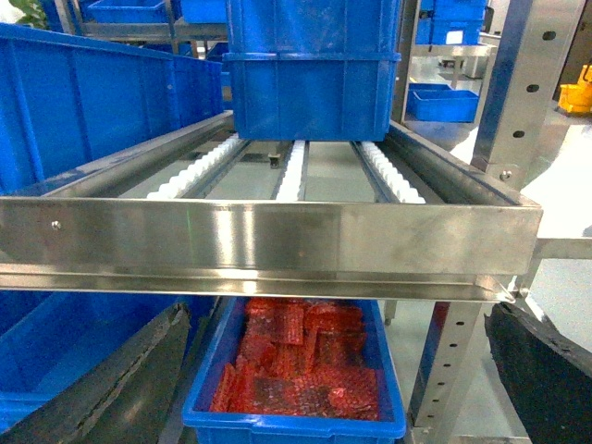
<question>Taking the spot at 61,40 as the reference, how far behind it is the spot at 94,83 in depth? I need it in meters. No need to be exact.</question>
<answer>0.09</answer>
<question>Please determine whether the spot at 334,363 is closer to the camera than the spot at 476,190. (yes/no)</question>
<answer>No</answer>
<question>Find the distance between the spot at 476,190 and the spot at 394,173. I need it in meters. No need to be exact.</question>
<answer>0.16</answer>
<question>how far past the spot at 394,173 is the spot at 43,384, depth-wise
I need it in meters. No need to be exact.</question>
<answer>0.29</answer>
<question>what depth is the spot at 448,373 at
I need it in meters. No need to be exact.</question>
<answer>0.64</answer>
